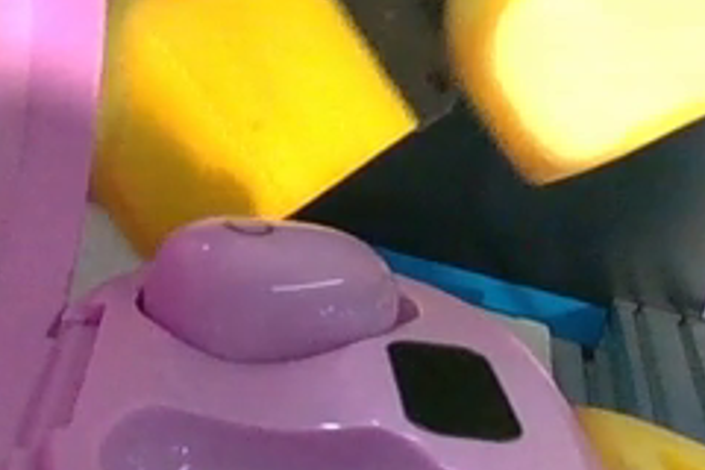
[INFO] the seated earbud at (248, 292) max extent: 0.8 in
